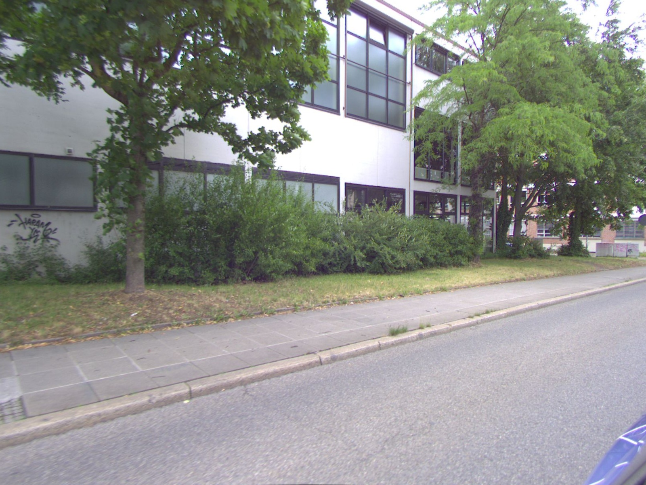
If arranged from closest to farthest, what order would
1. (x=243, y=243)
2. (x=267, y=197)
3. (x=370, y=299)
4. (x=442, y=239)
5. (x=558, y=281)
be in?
1. (x=370, y=299)
2. (x=243, y=243)
3. (x=267, y=197)
4. (x=558, y=281)
5. (x=442, y=239)

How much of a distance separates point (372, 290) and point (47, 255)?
317 inches

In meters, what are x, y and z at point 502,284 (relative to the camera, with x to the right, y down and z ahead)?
(5.39, 1.21, 12.22)

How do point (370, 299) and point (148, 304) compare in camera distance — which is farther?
point (370, 299)

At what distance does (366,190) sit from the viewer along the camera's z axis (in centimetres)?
2009

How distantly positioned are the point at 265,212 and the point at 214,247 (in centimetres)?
147

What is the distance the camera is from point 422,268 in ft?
48.7

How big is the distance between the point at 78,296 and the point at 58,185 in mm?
4929

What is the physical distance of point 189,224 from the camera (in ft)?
32.3

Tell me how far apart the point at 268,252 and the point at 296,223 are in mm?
1321

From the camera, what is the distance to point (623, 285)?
1446cm

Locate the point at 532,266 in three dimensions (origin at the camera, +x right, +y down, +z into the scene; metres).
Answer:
(8.88, 0.97, 17.34)

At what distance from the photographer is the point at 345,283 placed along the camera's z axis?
9675 millimetres

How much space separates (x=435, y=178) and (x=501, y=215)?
40.7 feet

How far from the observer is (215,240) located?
9.86 metres

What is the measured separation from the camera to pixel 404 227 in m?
13.9

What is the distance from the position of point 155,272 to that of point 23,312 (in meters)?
3.72

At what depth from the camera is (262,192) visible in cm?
1075

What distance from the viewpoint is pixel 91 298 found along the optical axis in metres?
6.21

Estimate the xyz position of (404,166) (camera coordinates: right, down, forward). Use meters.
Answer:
(3.89, -3.52, 19.35)

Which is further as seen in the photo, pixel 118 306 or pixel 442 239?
pixel 442 239

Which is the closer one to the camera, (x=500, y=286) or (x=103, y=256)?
(x=103, y=256)

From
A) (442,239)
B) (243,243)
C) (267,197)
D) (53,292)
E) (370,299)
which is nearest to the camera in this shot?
(53,292)
